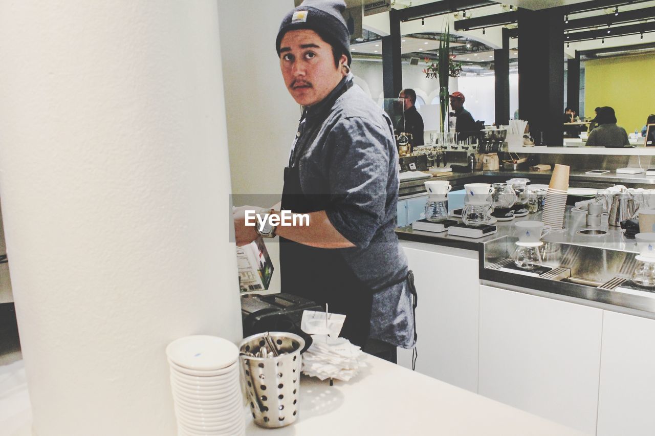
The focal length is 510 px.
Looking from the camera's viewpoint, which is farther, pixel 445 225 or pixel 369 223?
pixel 445 225

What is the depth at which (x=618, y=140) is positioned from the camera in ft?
19.4

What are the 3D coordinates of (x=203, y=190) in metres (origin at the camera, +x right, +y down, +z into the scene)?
(-0.24, -0.05, 0.98)

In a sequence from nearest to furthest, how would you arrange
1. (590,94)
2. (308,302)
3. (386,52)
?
(308,302), (386,52), (590,94)

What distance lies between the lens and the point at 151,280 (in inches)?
36.8

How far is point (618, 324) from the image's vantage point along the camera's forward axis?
2062mm

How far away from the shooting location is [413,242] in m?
2.91

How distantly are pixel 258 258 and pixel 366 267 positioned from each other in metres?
0.42

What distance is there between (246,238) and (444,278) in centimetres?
125

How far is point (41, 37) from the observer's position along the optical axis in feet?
2.79

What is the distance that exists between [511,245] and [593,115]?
18206 millimetres

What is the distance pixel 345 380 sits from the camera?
125 cm

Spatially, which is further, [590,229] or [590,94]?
[590,94]

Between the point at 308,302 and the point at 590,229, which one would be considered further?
the point at 590,229

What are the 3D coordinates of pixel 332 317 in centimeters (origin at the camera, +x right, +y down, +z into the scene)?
(1, 26, 135)

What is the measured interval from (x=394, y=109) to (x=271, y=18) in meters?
2.86

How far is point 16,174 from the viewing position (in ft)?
3.05

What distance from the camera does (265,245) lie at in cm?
206

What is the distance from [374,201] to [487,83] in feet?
70.7

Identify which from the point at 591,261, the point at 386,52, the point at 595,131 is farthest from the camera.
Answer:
the point at 386,52

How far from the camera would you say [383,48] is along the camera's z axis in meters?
9.37

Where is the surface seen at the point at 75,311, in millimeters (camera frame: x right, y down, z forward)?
(-458, 171, 927)

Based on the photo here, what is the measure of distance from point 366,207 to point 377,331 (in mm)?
537
